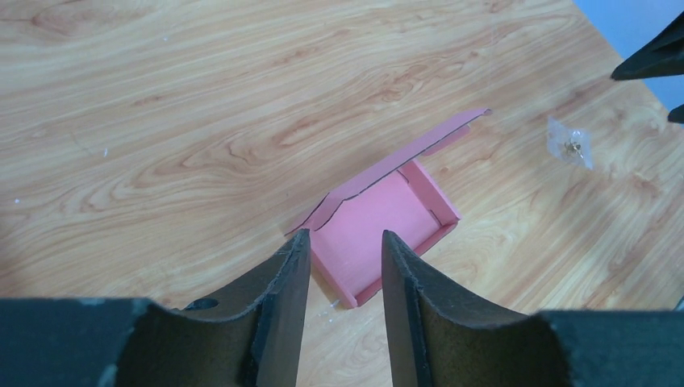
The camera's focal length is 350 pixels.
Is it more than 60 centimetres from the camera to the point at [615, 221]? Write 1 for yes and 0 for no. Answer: 0
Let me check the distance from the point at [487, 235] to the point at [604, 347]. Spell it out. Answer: Thirty-four centimetres
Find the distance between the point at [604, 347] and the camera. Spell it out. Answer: Three centimetres
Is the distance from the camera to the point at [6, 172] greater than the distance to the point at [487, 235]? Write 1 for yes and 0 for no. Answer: 0
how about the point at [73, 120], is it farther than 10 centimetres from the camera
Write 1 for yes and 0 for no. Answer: 1
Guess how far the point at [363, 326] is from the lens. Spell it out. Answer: Twenty-eight centimetres
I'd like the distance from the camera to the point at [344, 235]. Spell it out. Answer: Thirty centimetres
